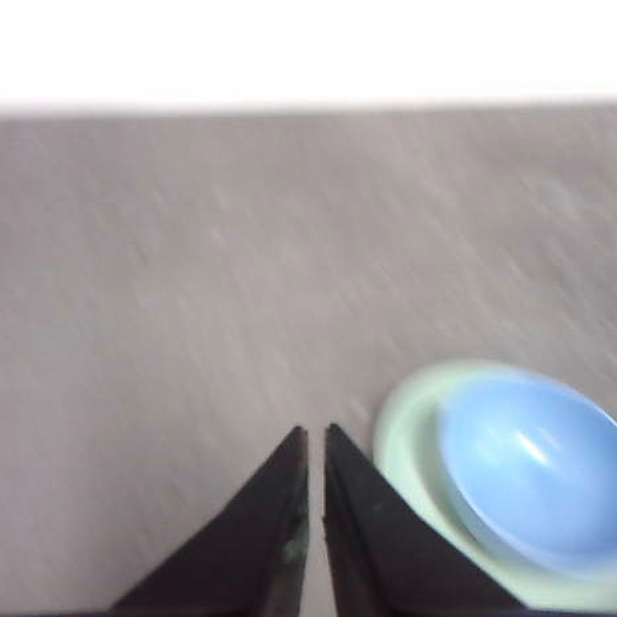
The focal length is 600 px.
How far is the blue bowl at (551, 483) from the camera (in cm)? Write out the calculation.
True span ~ 13.8 cm
Edge pixels: (520, 373), (577, 572)
Span in pixels = sqrt((577 - 520)**2 + (572 - 373)**2) = 207 px
Depth = focal length * true span / span in pixels = 600 * 13.8 / 207 = 40.0 cm
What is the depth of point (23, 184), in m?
0.631
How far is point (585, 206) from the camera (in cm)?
73.9
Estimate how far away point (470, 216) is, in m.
0.692
